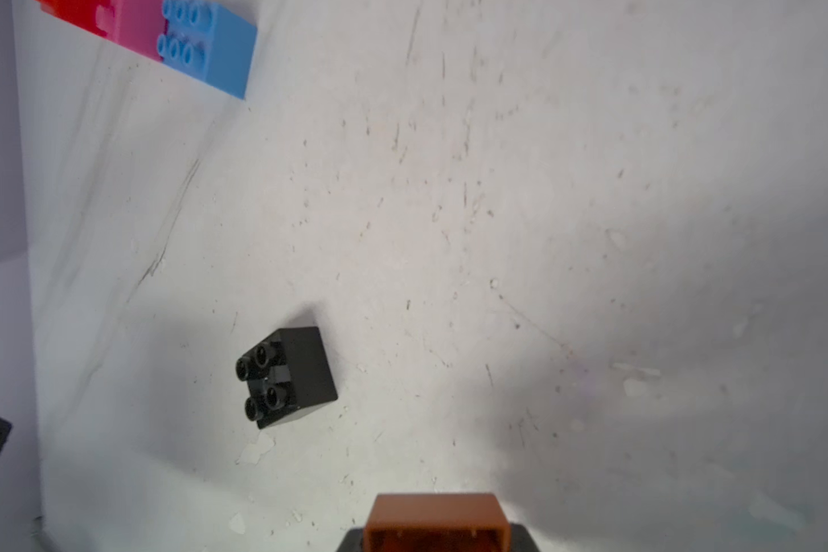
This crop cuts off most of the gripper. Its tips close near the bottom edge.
[request] In the wrist-mounted camera's frame, is an up or a down shift needed to point at the blue brick?
[reply] up
[request] how far is the blue brick in front of gripper along the direction its pointing
[reply] 14.8 cm
[request] In this picture, the blue brick is left of the gripper or right?
[reply] left
